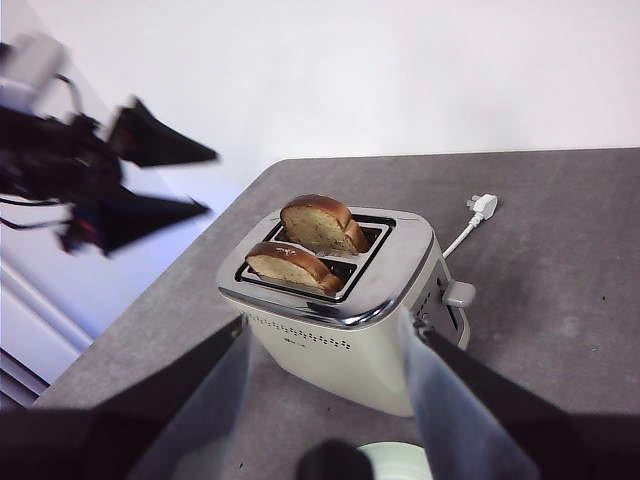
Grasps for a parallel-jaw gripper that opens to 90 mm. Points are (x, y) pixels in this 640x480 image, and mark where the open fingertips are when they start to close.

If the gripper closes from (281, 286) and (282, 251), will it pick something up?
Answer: Yes

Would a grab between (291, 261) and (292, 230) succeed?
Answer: No

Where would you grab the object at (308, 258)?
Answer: [[273, 292], [310, 242]]

